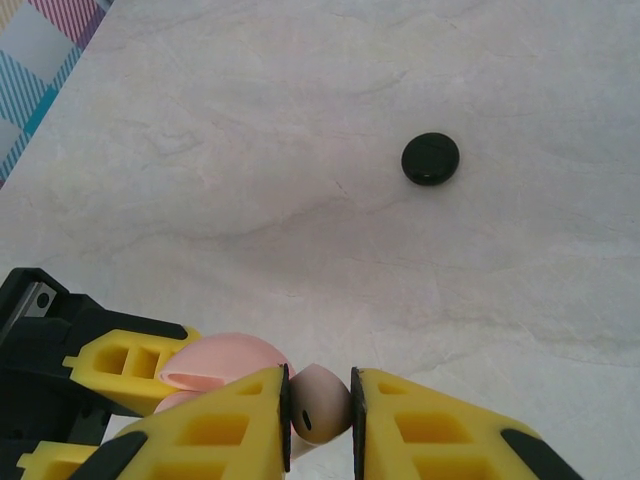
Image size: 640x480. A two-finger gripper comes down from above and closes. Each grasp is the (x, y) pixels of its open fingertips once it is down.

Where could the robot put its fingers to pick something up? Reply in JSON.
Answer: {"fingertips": [[390, 171], [471, 156]]}

